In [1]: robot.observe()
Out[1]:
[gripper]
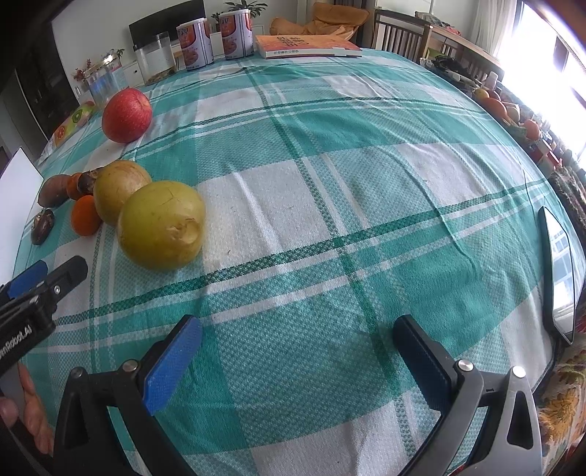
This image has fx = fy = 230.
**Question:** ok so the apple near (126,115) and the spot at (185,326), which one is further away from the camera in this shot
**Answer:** apple near (126,115)

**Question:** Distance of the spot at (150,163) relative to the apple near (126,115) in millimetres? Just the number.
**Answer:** 76

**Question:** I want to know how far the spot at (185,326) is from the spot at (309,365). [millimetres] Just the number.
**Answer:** 62

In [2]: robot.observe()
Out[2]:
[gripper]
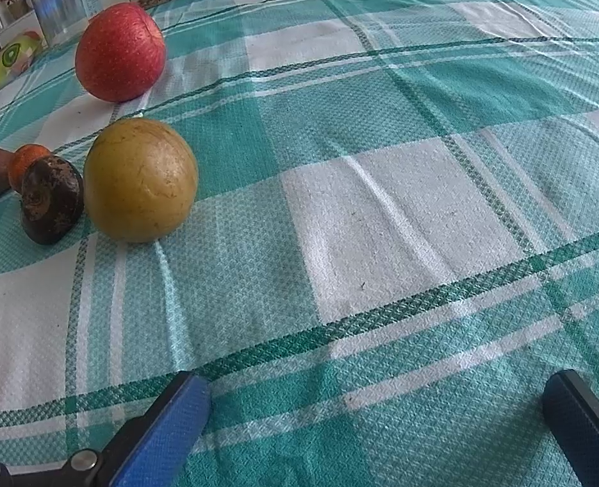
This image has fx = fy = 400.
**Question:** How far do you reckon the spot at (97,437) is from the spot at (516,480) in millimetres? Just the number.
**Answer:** 132

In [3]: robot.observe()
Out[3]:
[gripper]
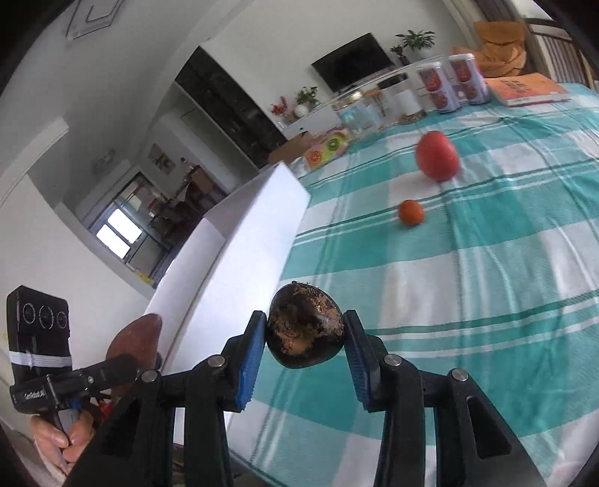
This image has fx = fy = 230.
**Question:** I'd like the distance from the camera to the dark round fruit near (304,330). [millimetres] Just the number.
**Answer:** 102

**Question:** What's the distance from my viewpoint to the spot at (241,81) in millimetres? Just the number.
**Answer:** 2412

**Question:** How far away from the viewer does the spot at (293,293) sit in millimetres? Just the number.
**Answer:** 110

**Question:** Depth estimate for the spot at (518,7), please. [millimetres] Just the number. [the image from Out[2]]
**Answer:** 277

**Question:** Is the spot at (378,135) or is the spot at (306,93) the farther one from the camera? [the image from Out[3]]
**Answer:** spot at (306,93)

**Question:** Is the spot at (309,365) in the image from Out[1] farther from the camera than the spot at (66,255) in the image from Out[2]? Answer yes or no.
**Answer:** no

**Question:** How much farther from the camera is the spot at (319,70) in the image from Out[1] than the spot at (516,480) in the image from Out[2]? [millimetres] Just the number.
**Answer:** 186

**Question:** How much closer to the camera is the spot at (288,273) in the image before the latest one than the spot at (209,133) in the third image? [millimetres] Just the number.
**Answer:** 3540

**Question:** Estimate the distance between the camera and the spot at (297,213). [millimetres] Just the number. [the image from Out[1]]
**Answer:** 141

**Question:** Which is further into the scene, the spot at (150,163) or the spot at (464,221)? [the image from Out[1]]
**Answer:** spot at (150,163)

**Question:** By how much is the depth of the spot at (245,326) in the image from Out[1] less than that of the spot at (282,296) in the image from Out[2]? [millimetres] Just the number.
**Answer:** 23

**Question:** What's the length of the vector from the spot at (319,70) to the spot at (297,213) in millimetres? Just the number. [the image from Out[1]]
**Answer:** 291

